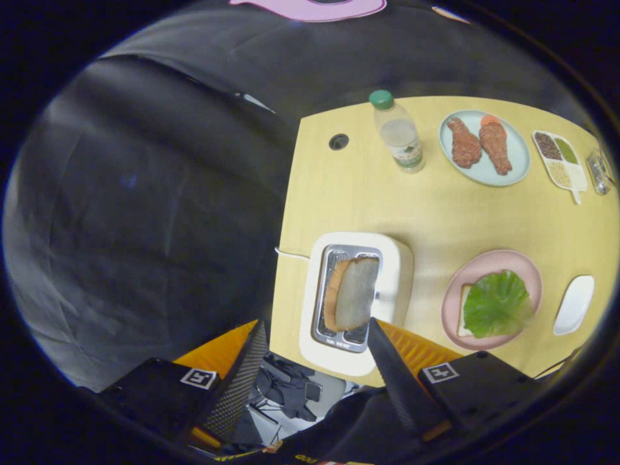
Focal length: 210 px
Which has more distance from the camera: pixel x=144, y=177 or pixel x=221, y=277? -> pixel x=221, y=277
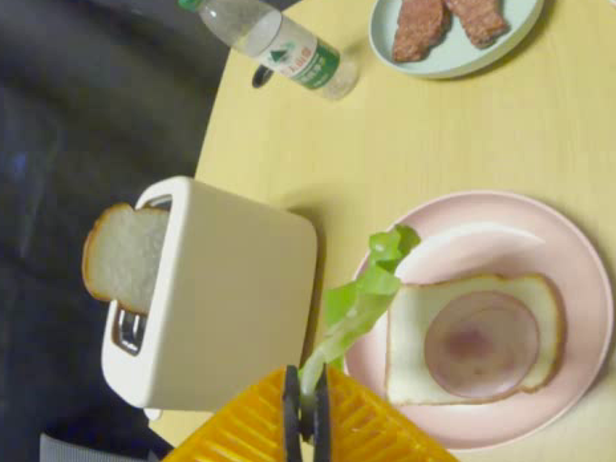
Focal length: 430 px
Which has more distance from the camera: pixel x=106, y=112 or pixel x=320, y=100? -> pixel x=106, y=112
